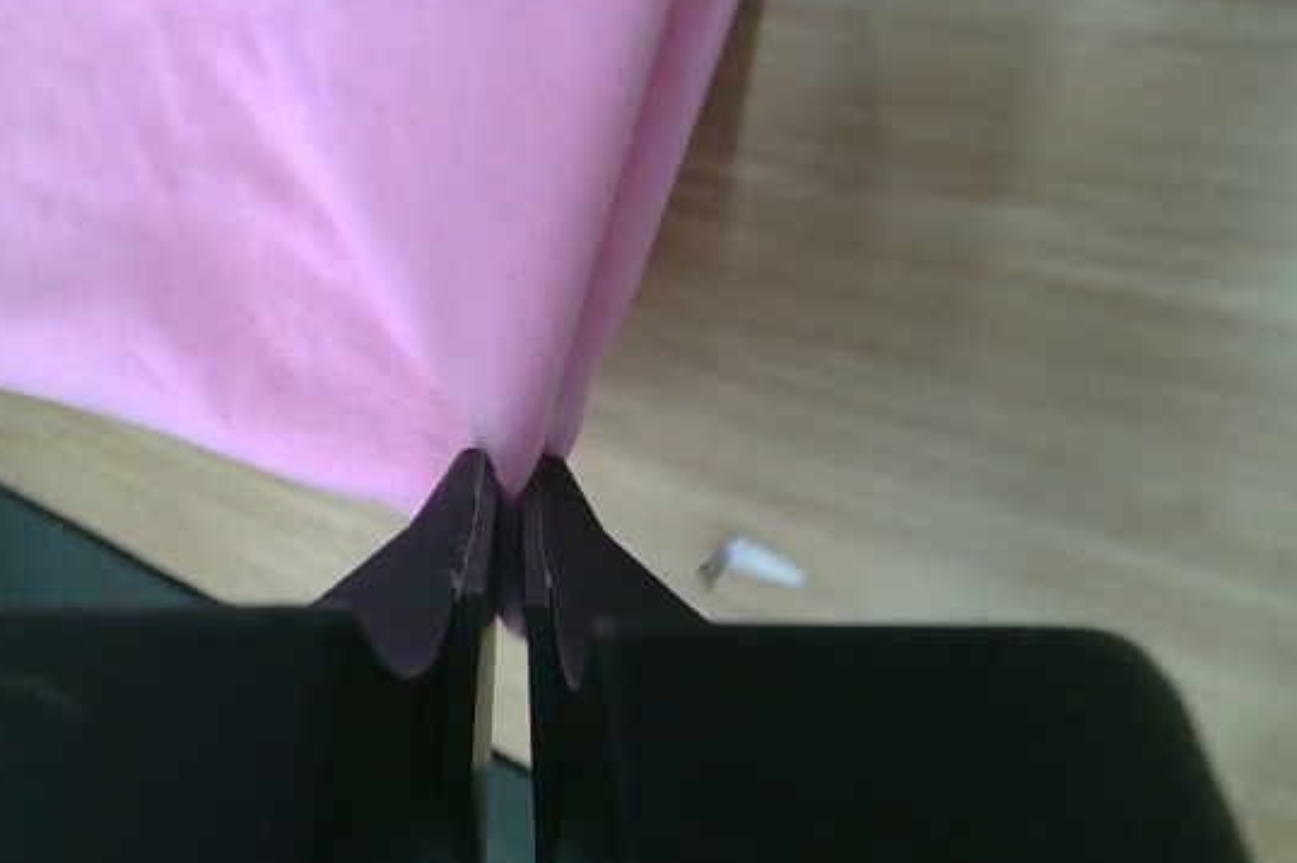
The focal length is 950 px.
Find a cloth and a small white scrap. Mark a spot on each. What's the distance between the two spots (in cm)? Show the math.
Cloth: pixel (239, 116), depth ≈ 18.3 cm
Small white scrap: pixel (755, 560), depth ≈ 18.3 cm
Difference across the image ≈ 13.2 cm
Depth difference = 18.3 − 18.3 = 0.0 cm
Straight-line distance = √(difference across the image² + depth difference²) = √(13.2² + 0.0²) = 13.2 cm
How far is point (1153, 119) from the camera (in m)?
0.120
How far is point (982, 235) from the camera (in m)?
0.137
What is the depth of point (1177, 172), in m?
0.121
